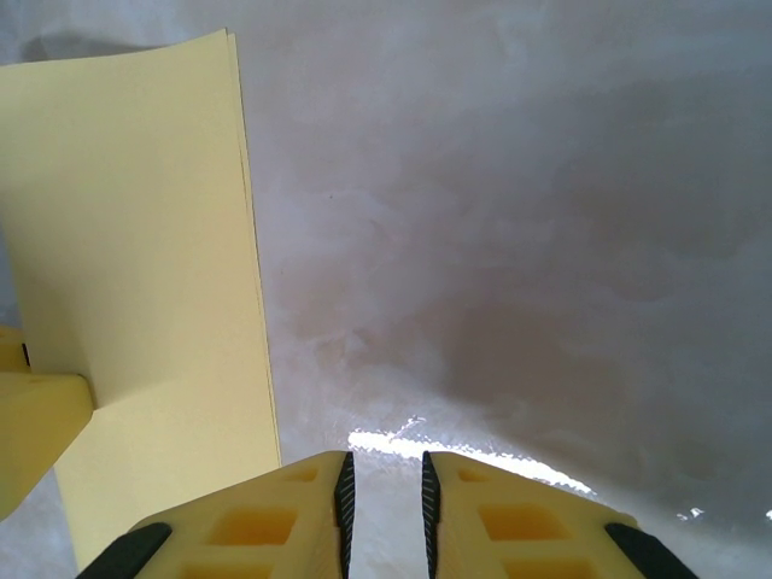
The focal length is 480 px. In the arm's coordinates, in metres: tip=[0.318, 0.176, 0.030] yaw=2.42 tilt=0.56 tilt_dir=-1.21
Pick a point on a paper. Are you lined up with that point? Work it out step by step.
Paper: at (145, 241)
Going straight down, the gripper lands at: (429, 431)
Gap right in the image ~ -0.092 m
Gap up in the image ~ 0.041 m
Image right, in the arm's axes = (cos(yaw), sin(yaw)) = (cos(2.42), sin(2.42)) = (-0.751, 0.661)
Image up, in the arm's axes = (-sin(yaw), cos(yaw)) = (-0.661, -0.751)
Move = gap right * image right + gap up * image up = -0.092 * (-0.751, 0.661) + 0.041 * (-0.661, -0.751) = (0.042, -0.092) m
Target = tip + move = (0.318, 0.176) + (0.042, -0.092) = (0.360, 0.084) m
Distance to move = sqrt(0.042**2 + (-0.092)**2) = 0.101 m
Lined up (within 0.02 m)? 0.101 >= 0.02, so no
